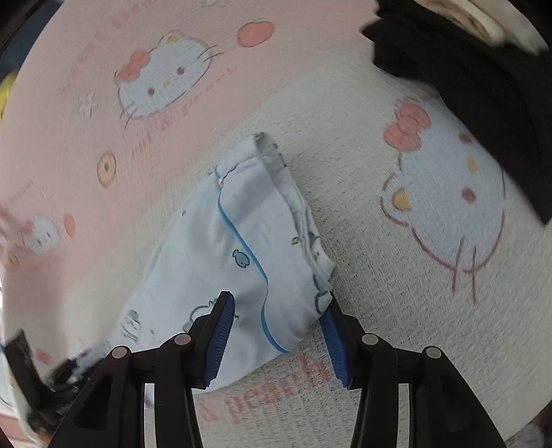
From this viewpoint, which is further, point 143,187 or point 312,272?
point 143,187

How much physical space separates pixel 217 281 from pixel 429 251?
0.133 m

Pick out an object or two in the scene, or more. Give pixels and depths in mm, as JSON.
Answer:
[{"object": "trousers", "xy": [242, 240], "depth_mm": 125}]

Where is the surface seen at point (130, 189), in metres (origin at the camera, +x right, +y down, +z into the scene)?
(-0.191, -0.048, 0.247)

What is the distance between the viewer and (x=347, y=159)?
156 millimetres

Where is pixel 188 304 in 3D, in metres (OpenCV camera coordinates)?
(-0.059, 0.054, 0.135)

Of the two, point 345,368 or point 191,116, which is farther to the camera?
point 191,116

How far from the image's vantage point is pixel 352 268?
0.131 meters

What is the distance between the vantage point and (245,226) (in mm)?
125

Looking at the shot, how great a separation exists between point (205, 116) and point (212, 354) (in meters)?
0.228

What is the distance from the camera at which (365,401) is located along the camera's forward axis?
0.045 metres

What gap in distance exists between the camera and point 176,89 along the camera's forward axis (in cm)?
28.5

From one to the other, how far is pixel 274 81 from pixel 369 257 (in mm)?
192

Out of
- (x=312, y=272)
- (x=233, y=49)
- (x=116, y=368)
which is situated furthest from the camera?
(x=233, y=49)

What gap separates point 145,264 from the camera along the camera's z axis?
0.176 meters

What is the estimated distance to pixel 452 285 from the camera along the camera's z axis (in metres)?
0.101

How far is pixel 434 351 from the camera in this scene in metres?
0.059

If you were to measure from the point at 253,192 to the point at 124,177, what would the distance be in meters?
0.269
